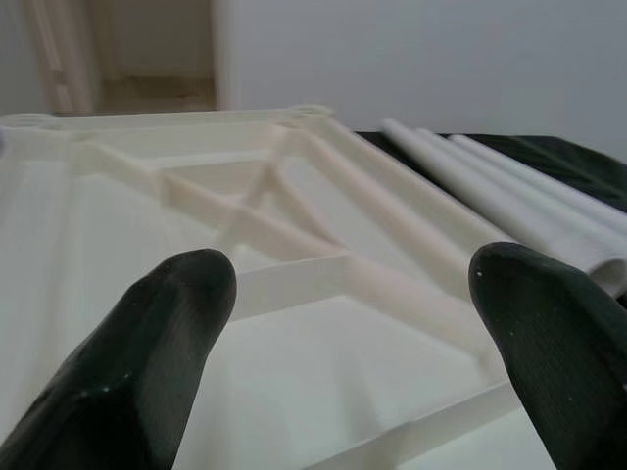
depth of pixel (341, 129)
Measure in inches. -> 18.3 in.
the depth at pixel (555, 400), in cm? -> 7.0 cm.
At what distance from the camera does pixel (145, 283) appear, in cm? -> 7.5 cm.
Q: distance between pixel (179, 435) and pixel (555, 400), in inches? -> 2.7 in.
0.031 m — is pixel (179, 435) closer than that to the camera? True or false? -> False.
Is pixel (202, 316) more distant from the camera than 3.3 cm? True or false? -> True.
